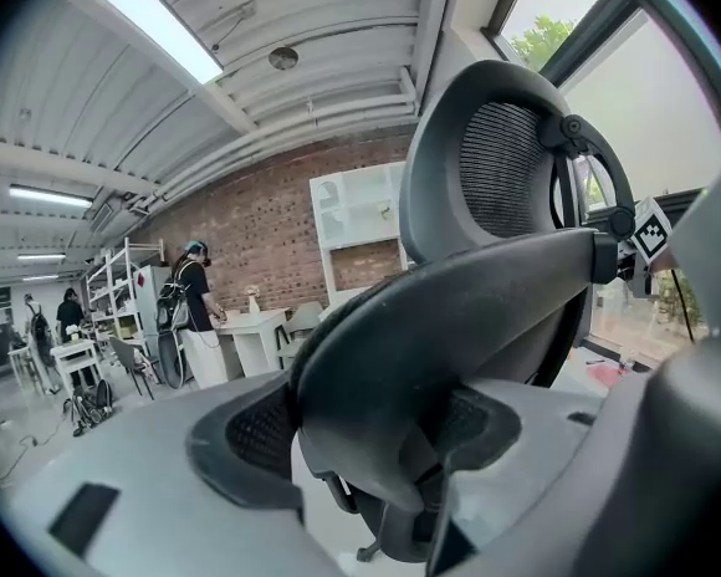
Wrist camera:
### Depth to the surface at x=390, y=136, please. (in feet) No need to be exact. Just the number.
6

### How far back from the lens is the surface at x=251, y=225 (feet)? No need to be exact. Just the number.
6

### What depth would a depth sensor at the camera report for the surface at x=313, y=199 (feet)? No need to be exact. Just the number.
5

